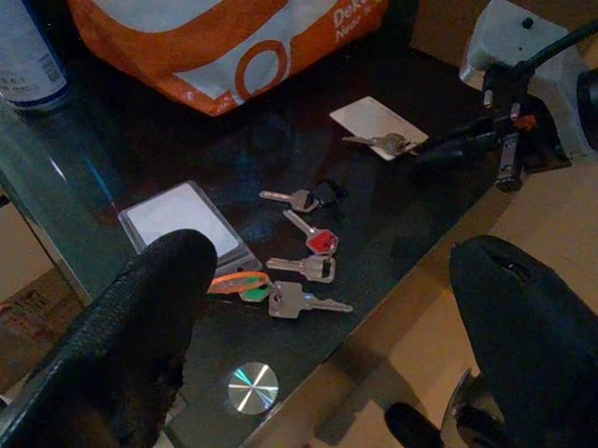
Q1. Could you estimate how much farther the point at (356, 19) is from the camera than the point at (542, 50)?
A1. 20.2 centimetres

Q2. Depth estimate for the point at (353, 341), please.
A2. 26.9 centimetres

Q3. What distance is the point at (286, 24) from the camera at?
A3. 33.1 centimetres

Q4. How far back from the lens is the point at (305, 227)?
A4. 28.3 centimetres

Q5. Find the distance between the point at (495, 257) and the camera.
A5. 8.3 centimetres

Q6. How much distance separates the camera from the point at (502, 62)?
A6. 19.7 centimetres

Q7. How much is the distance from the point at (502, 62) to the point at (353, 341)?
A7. 19.4 centimetres

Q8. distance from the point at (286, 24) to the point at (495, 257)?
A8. 31.3 centimetres

